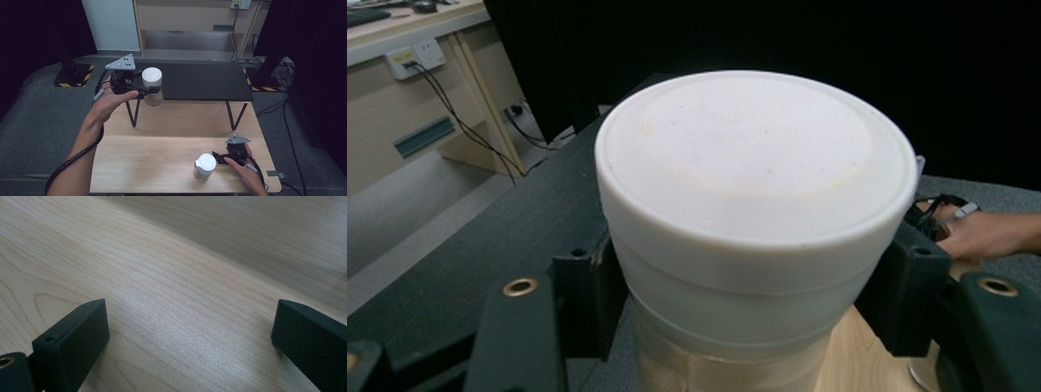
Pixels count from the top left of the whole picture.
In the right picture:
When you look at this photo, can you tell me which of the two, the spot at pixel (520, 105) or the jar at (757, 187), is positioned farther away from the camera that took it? spot at pixel (520, 105)
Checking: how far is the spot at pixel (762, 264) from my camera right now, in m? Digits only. 0.056
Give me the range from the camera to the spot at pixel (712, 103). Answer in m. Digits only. 0.082
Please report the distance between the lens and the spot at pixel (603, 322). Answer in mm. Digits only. 79
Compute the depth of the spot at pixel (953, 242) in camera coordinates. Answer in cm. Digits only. 39.0
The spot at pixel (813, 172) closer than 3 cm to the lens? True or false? false
